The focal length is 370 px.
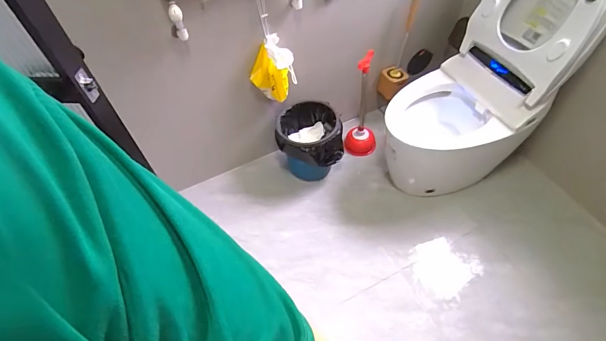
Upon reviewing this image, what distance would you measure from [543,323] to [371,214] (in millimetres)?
694

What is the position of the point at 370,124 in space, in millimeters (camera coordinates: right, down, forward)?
(329, -227, 1810)

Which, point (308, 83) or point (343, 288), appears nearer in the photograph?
point (343, 288)

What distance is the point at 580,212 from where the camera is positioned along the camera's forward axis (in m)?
1.348

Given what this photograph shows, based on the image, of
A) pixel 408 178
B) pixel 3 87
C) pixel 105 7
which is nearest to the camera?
pixel 3 87

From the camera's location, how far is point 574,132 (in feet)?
4.413

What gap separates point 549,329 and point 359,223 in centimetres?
73.2

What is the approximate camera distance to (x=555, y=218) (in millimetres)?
1381

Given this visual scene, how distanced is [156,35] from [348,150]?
0.942 metres

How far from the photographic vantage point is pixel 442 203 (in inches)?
60.73

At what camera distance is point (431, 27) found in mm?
1599

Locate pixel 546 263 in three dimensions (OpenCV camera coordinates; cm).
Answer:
(88.6, 34.0, 134.4)

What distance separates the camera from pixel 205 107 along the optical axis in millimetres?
1418

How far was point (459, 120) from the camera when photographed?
1.424 m

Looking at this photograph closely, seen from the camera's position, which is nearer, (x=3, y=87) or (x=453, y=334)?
(x=3, y=87)

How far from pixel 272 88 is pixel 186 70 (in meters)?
0.320

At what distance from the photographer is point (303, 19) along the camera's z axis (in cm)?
130.8

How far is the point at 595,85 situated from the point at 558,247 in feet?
1.919

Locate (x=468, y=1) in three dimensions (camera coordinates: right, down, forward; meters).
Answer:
(0.668, -0.684, 1.491)

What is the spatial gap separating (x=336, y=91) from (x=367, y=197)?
0.494 metres

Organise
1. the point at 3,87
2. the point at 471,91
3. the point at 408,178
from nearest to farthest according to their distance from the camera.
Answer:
the point at 3,87 → the point at 471,91 → the point at 408,178

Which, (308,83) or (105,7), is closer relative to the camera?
(105,7)

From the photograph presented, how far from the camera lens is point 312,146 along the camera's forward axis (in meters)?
1.430
